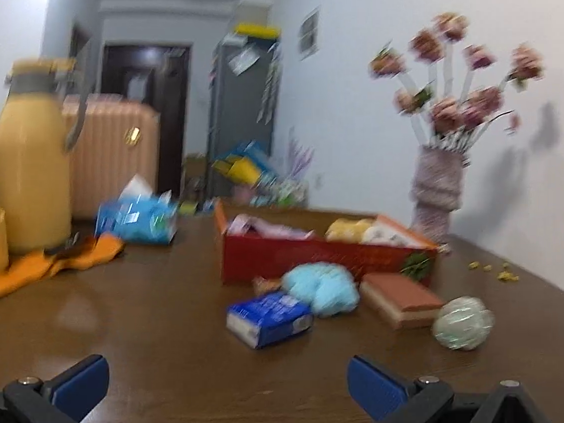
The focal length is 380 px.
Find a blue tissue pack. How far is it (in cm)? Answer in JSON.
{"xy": [270, 320], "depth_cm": 35.3}
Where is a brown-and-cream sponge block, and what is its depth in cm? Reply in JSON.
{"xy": [402, 300], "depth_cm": 40.9}
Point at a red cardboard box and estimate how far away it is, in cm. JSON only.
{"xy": [310, 256], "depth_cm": 48.3}
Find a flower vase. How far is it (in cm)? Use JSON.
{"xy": [437, 187], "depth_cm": 78.5}
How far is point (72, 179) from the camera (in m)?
0.674
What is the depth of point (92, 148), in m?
0.660
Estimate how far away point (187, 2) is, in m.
3.845
